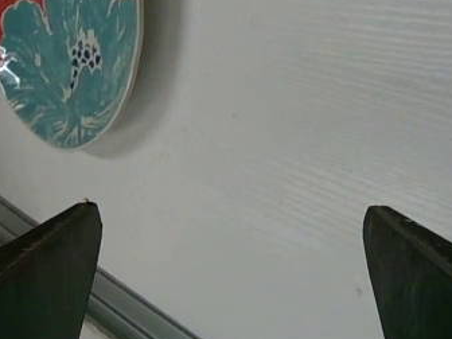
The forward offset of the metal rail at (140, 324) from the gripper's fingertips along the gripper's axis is 7.8 cm.
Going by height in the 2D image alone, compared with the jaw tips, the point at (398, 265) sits lower.
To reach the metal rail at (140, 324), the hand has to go left.
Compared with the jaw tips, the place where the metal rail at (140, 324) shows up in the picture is lower.
